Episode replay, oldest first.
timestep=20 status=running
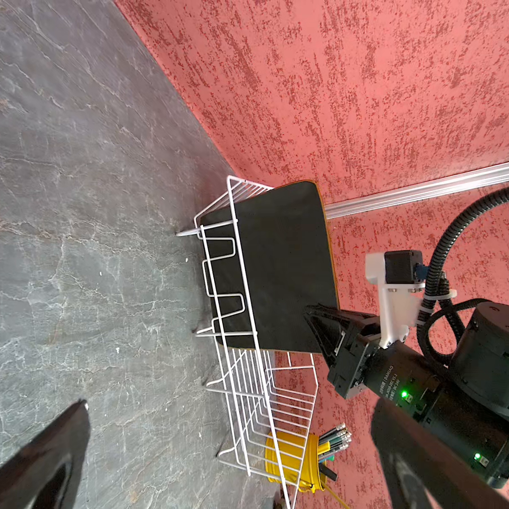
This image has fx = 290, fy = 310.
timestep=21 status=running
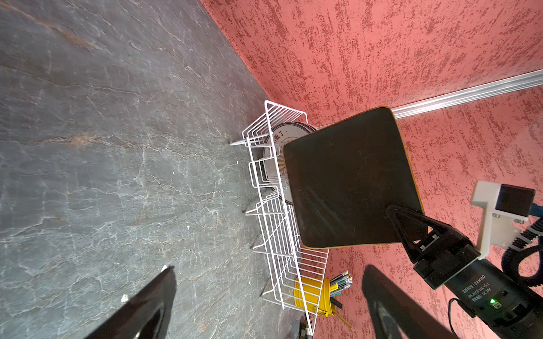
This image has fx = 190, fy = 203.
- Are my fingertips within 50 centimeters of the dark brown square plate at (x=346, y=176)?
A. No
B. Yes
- B
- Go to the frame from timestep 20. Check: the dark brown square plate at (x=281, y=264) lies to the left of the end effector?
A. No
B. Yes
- A
